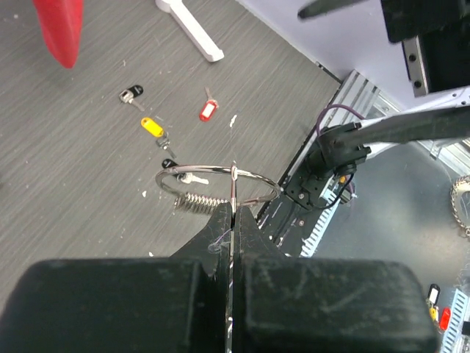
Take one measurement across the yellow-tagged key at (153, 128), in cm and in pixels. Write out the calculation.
Real span ≈ 5.1 cm
Endpoints: (142, 119), (162, 135)
Apparent span = √((162 - 142)² + (135 - 119)²) = 26 px
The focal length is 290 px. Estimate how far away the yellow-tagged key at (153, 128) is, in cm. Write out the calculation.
Distance from the camera = focal length × real span / apparent span = 290 × 5.1 / 26 = 56.9 cm
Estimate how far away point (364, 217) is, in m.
0.629
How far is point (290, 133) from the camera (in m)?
0.639
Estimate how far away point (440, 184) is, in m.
0.721
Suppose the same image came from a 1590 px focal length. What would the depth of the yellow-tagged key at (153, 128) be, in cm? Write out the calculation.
Distance from the camera = focal length × real span / apparent span = 1590 × 5.1 / 26 = 311.9 cm
